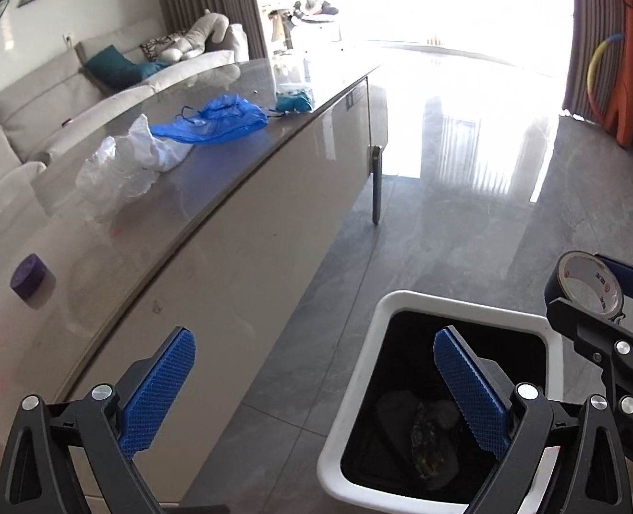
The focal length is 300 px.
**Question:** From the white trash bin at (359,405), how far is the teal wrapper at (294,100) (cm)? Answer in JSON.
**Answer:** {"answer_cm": 33.2}

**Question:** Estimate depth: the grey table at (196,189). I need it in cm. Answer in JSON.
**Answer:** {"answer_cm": 24.0}

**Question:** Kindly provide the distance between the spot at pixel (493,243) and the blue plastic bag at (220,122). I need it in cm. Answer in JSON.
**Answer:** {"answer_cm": 69.9}

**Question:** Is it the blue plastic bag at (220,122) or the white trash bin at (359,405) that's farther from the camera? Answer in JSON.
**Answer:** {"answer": "blue plastic bag"}

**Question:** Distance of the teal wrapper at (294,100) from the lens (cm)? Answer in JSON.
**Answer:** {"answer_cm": 32.0}

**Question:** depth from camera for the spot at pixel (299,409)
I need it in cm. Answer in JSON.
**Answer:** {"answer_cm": 48.1}

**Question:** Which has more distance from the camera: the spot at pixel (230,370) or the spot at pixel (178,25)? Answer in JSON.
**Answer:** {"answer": "spot at pixel (178,25)"}

